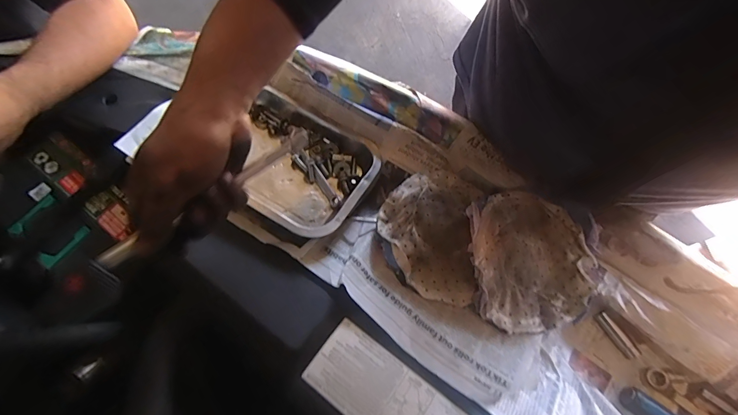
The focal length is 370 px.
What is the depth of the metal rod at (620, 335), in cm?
47.8
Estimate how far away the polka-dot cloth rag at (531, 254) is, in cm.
44.7
